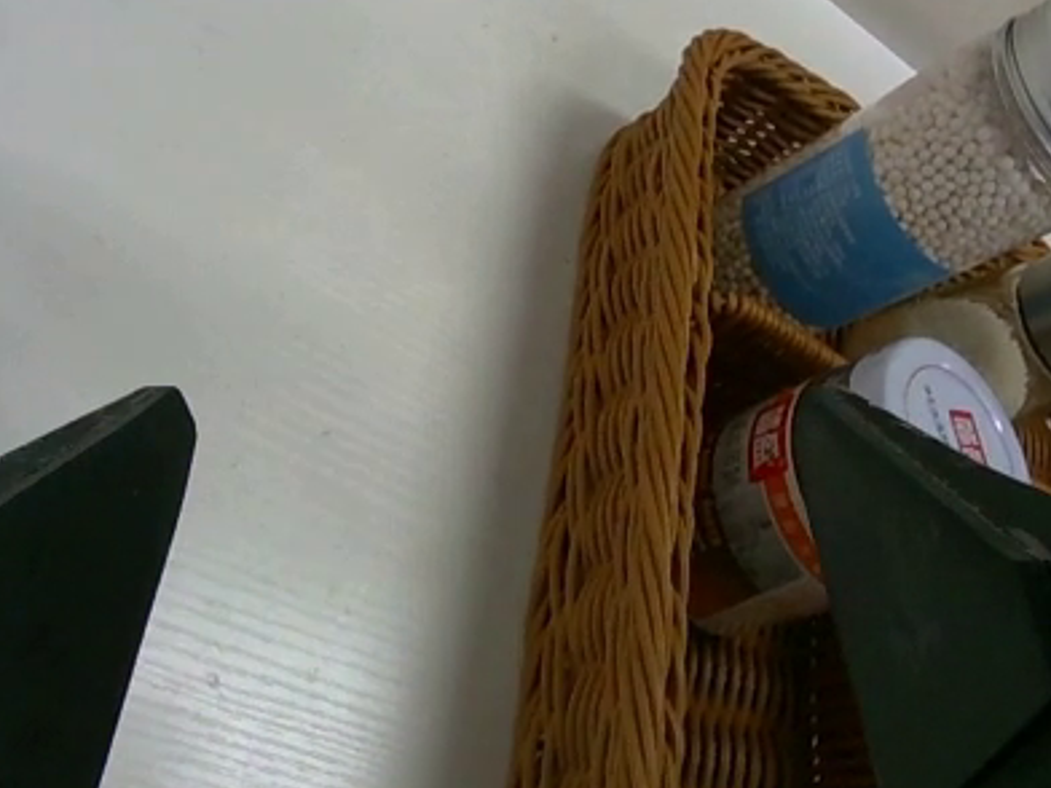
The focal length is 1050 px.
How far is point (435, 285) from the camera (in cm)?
32.1
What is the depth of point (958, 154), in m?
0.28
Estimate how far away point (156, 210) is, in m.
0.28
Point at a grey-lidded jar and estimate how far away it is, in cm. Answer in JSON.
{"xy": [1033, 132], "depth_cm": 27.0}
